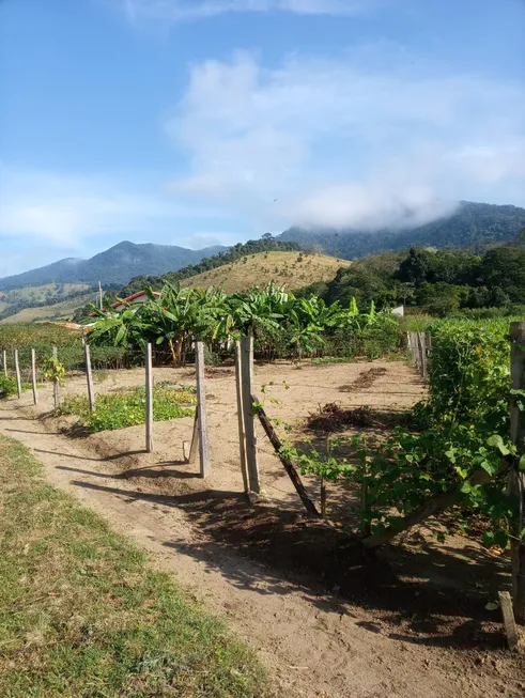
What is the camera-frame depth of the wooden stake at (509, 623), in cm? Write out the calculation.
Edge pixels: (503, 591), (514, 649)
Actual span parallel to the image plane ≈ 37.0 cm
Span in the image = √((514 - 503)² + (649 - 591)²) = 59 px
Focal length ≈ 480 px
Depth = focal length · actual span / span in the image = 480 · 37.0 / 59 = 301.0 cm
